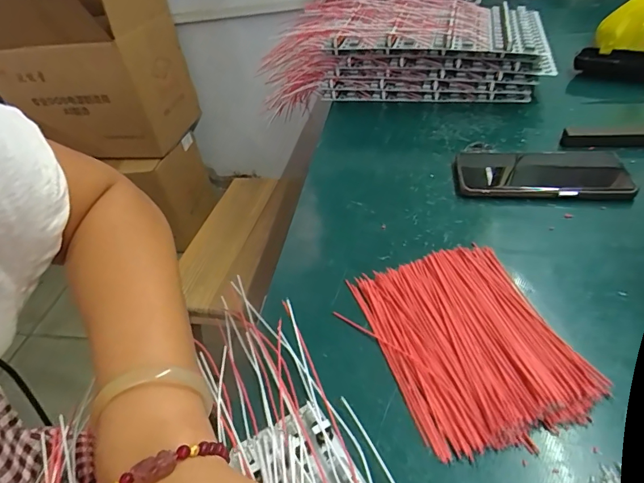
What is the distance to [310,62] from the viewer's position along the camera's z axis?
63.8 centimetres

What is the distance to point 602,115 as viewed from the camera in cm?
52.6

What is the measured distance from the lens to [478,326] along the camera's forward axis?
0.980 ft

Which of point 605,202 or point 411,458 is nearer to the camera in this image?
point 411,458

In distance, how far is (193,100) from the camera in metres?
1.435

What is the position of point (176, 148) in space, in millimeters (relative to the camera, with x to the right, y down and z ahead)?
(-485, -311, 1405)

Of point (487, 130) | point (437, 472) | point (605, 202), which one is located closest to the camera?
point (437, 472)

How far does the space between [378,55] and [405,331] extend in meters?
0.423

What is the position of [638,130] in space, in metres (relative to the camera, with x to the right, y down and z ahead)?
(0.343, -0.120, 0.456)

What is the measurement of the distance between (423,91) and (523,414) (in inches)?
18.19

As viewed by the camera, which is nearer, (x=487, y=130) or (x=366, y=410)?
(x=366, y=410)

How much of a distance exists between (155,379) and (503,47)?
0.530 metres

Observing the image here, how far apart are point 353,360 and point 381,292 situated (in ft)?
0.204

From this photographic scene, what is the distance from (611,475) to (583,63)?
0.562m

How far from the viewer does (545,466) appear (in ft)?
0.786

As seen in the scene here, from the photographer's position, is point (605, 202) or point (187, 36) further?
point (187, 36)

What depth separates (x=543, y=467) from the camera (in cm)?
23.9

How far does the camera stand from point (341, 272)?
0.358 m

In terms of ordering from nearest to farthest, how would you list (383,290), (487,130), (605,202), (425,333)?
(425,333) < (383,290) < (605,202) < (487,130)

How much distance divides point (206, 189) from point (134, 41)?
63.5 centimetres

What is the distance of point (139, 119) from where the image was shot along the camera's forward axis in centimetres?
126.6

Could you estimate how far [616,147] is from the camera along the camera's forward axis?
462 millimetres

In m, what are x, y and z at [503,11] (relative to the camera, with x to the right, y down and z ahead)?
(0.258, -0.328, 0.599)
